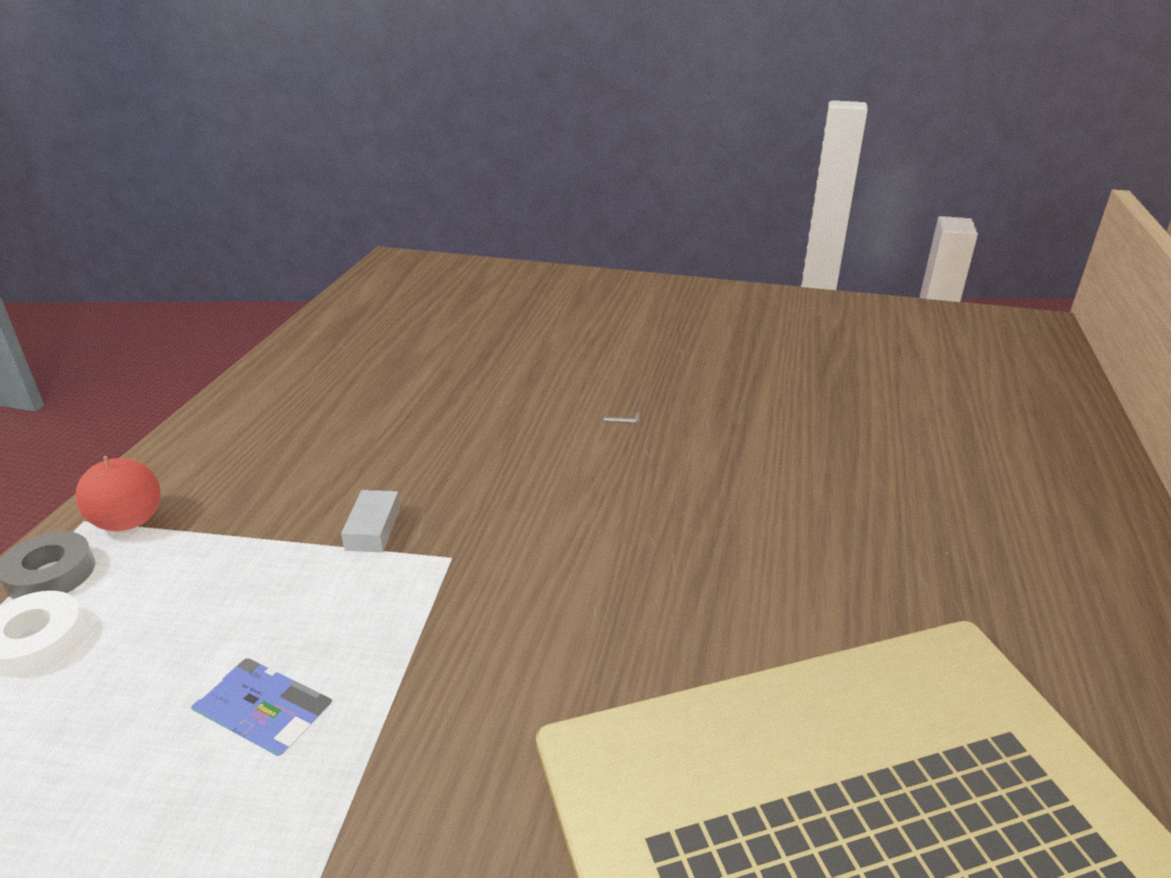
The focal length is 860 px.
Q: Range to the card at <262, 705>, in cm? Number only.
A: 61.3
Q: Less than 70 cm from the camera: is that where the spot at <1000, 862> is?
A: yes
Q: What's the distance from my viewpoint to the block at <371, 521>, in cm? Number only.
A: 75.7
